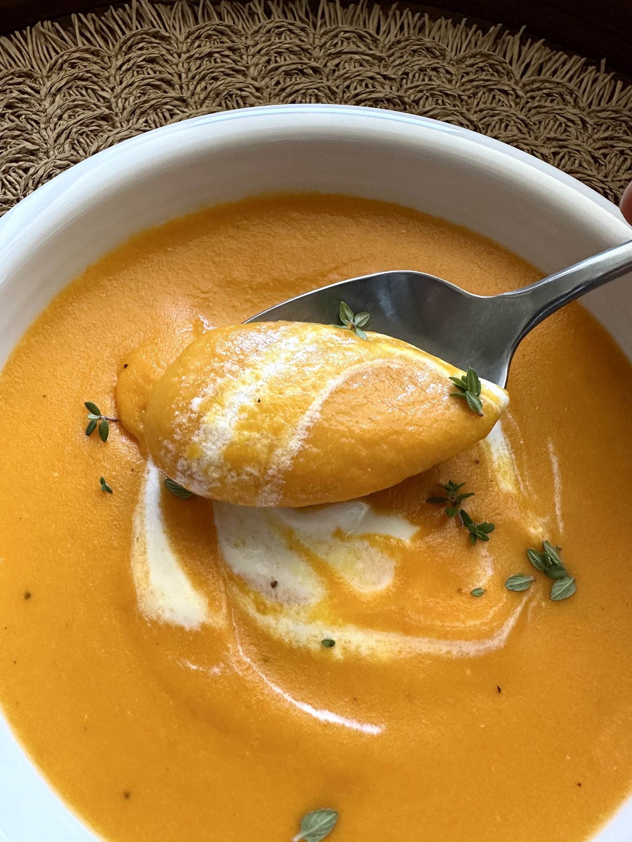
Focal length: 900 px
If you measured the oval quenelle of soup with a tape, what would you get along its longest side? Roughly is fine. About 6 cm.
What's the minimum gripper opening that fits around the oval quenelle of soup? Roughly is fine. About 3 cm.
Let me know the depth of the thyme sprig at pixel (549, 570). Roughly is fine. About 16 cm.
